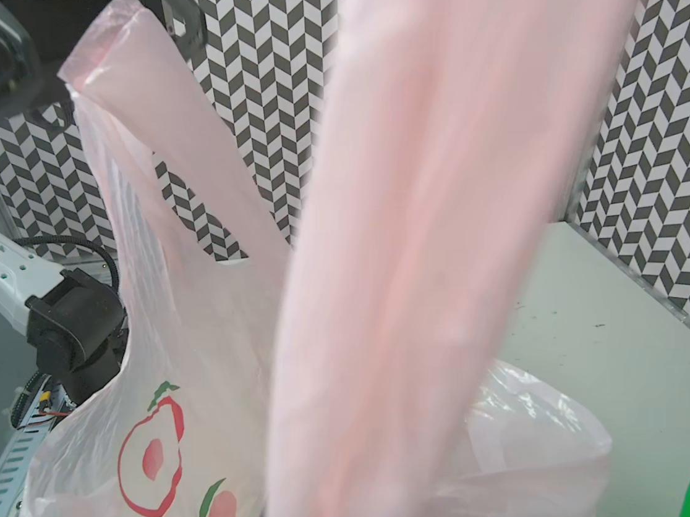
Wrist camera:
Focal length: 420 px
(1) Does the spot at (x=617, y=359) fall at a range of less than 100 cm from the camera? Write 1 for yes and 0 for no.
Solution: 1
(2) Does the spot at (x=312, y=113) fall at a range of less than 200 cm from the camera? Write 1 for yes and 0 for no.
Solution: 1
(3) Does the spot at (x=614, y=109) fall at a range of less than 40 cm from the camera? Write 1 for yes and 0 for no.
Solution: 0
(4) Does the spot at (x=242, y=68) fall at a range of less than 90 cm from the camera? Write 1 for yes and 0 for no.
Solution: 1
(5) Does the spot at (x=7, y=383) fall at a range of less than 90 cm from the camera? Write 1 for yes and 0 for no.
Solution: 1
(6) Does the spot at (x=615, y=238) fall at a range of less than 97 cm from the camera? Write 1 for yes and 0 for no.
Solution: 1
